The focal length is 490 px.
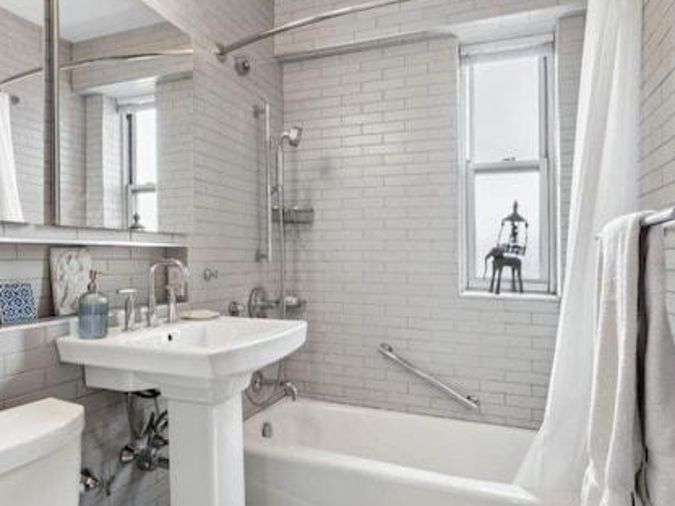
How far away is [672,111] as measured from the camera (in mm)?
1547

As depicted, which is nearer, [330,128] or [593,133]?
[593,133]

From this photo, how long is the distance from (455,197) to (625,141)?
90 centimetres

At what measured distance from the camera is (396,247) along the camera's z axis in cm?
277

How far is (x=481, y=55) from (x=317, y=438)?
7.50ft

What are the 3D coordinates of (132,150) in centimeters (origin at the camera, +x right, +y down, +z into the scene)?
(-78, -39, 180)

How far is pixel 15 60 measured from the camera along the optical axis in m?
1.36

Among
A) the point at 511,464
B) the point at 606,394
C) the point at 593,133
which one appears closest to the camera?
the point at 606,394

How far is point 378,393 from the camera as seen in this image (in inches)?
109

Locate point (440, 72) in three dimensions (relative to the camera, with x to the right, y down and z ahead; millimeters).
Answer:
(529, -949, 2717)

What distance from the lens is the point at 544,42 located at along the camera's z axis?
8.92 feet

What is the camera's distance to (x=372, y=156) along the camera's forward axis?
2807 mm

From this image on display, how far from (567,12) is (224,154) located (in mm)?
1755

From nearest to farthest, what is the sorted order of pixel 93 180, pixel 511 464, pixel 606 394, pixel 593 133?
pixel 606 394
pixel 93 180
pixel 593 133
pixel 511 464

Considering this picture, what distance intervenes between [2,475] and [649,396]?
4.59ft

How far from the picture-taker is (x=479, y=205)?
2840 millimetres

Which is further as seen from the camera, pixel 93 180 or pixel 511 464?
pixel 511 464

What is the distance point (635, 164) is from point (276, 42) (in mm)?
1912

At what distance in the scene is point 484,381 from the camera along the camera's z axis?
2617mm

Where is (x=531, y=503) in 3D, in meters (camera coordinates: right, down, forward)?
(0.67, 0.87, 1.76)

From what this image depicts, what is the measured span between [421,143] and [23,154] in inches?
76.6

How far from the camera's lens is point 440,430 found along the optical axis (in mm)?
2587

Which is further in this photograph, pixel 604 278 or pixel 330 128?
pixel 330 128
